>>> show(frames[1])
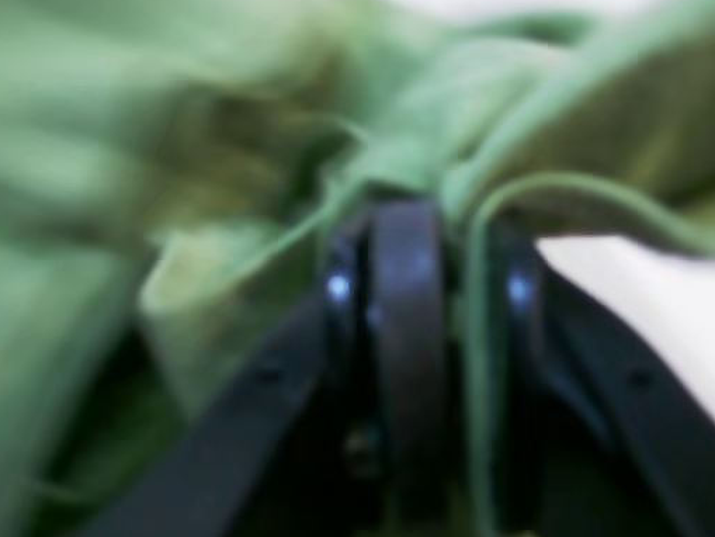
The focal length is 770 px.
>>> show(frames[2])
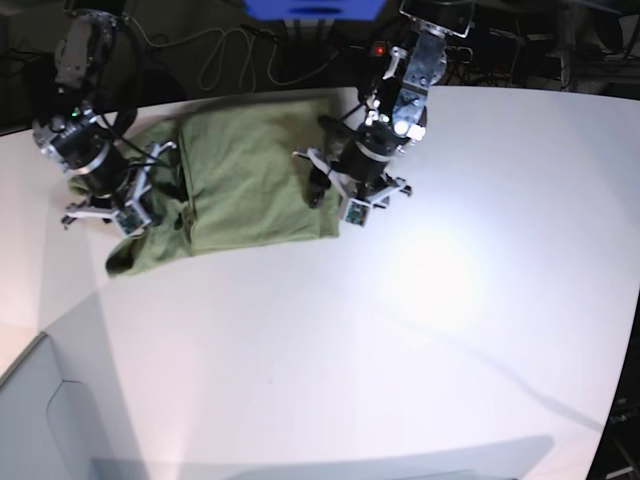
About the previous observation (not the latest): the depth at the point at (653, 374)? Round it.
3 inches
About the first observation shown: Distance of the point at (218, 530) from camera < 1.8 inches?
No
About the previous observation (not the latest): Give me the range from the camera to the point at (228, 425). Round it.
3 inches
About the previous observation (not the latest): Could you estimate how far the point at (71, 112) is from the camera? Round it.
7 inches
